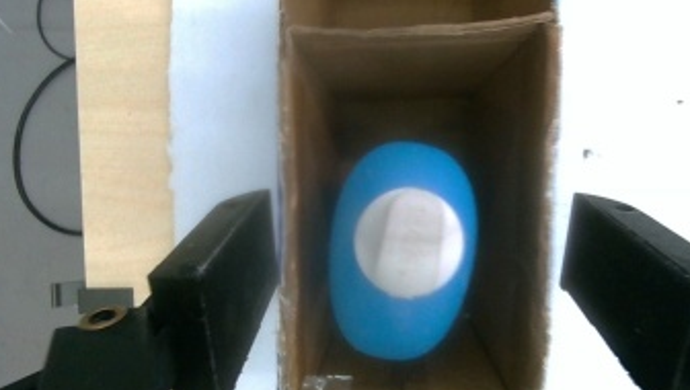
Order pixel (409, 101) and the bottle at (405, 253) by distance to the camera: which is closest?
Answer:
The bottle at (405, 253)
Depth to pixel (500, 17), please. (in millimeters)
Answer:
~225 millimeters
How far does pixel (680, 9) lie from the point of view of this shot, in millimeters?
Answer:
~300 millimeters
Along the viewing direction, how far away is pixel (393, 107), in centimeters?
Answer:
~31.1 centimeters
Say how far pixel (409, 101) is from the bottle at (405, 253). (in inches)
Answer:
~7.7 inches
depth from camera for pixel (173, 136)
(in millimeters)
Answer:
~344 millimeters
